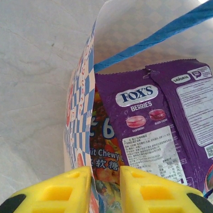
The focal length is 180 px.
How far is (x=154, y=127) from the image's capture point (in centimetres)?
17.2

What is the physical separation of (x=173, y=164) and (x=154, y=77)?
8.7 cm

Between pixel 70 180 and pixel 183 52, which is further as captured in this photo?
pixel 183 52

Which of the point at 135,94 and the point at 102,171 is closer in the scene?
the point at 135,94

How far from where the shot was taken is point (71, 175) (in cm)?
7.8

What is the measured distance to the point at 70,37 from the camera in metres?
0.39

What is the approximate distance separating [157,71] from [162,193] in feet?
0.47

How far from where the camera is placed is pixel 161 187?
69 millimetres

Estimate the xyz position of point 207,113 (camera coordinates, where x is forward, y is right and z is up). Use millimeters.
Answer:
(181, 103, -8)

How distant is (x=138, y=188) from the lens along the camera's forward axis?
6.7 centimetres

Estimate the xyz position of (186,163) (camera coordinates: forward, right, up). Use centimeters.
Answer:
(17.2, 7.7, -5.5)

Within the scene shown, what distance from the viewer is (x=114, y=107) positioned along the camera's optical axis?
0.17 metres

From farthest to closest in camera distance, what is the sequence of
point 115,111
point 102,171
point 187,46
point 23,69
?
point 23,69
point 102,171
point 187,46
point 115,111

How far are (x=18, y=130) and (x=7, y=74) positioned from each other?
110 mm

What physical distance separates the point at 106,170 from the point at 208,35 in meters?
0.19

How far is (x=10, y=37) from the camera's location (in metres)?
0.35

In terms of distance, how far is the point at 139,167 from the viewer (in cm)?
17.2
